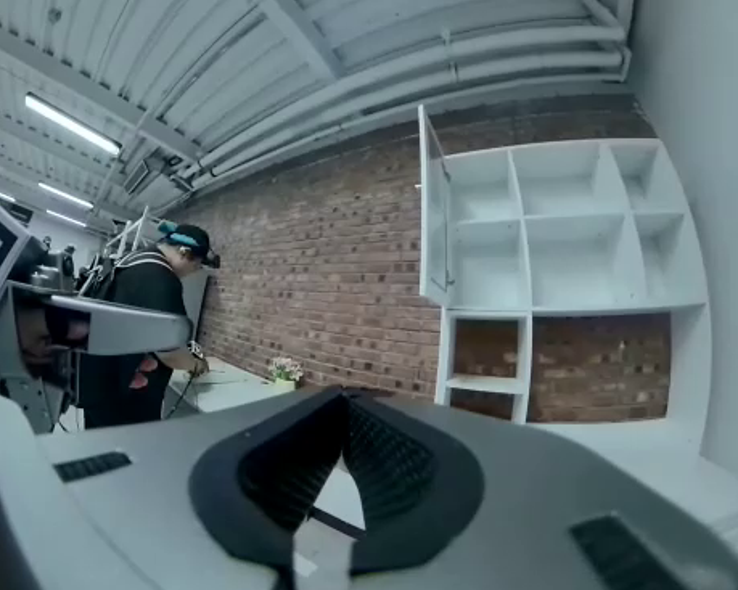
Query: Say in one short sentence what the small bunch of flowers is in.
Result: The flowers are in a small yellowish-green pot.
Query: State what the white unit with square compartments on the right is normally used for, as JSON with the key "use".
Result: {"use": "storing or displaying items"}
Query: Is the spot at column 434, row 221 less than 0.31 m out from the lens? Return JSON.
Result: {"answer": false}
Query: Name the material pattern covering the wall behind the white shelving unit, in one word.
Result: Brick
